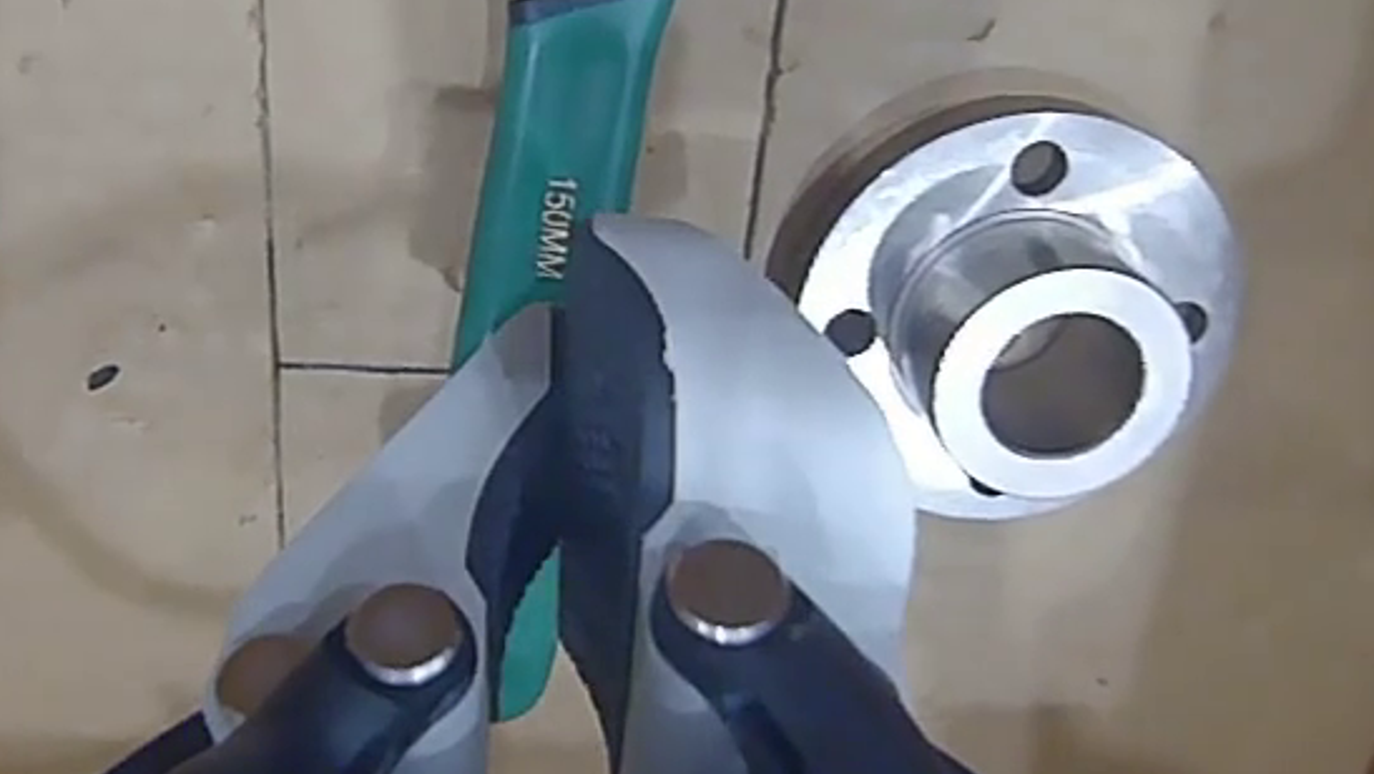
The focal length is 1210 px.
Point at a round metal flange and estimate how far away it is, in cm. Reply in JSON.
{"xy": [1021, 280], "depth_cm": 13.9}
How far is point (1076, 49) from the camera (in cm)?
14.8
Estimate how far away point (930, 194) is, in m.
0.149
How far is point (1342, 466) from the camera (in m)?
0.172
